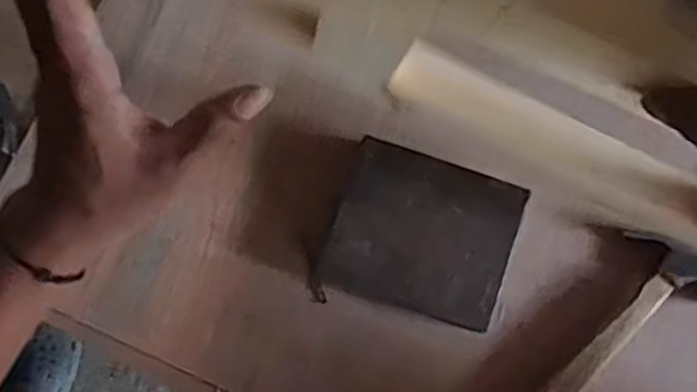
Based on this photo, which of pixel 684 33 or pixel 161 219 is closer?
pixel 684 33

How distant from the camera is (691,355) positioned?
640mm

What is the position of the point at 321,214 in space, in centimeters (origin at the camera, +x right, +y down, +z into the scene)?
(-2.5, 1.7, 66.1)

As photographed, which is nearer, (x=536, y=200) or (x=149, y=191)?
(x=149, y=191)

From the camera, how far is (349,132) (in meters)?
0.674

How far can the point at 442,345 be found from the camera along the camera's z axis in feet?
2.126

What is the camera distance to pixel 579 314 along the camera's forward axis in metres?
0.647

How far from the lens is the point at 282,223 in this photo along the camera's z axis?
0.671 meters

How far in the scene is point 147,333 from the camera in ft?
2.197

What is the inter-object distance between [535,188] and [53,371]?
112.8 cm

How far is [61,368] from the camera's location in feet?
4.698

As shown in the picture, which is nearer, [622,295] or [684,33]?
[684,33]

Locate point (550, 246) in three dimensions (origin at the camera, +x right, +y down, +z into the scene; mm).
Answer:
(187, 47, 661)

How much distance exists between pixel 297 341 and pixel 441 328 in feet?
0.432

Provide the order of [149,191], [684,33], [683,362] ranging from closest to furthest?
[684,33]
[149,191]
[683,362]

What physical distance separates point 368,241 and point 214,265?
152 mm

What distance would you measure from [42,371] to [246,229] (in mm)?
922

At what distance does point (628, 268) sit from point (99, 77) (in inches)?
20.01

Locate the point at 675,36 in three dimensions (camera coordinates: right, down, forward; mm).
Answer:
(140, -68, 305)

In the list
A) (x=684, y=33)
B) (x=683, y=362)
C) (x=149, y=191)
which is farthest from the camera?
(x=683, y=362)

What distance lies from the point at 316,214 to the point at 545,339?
23.8 centimetres

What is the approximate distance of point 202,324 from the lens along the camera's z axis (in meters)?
0.668

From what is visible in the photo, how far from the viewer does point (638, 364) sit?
63.6 cm
